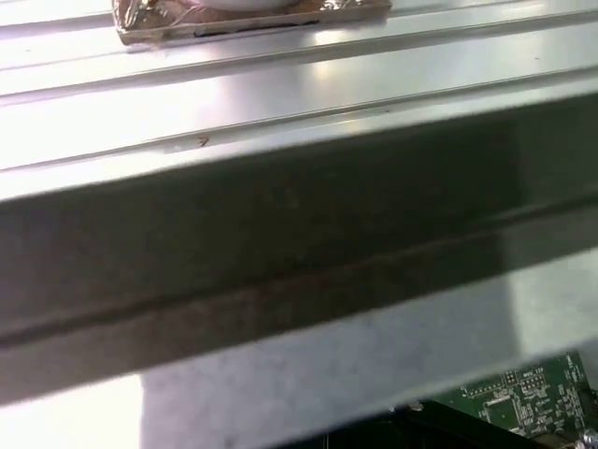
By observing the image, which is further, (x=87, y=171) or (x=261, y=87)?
(x=261, y=87)

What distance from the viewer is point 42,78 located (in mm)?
192

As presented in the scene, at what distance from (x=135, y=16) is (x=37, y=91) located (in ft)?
0.215

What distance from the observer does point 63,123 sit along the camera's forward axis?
190 millimetres

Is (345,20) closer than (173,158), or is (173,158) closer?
(173,158)

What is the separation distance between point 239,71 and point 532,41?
18.9 centimetres

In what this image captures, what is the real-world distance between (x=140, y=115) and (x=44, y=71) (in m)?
0.054

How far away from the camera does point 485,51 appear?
233 mm

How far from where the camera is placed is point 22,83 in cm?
19.0

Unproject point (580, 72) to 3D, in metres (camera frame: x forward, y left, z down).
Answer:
(0.239, -0.185, -0.103)

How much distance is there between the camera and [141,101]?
199mm

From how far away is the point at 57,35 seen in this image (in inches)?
7.85

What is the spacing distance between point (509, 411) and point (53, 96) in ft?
0.923

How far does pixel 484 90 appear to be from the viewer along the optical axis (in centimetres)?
23.0

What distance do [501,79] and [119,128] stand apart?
0.755ft

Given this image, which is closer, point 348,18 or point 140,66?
point 140,66

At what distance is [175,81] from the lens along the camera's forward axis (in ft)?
0.671

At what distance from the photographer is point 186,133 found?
0.658 ft

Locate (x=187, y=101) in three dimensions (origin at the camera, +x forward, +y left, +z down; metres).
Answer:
(0.204, 0.061, -0.071)

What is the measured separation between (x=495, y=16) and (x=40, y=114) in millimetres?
276

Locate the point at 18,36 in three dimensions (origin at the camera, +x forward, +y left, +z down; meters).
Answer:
(0.195, 0.149, -0.103)
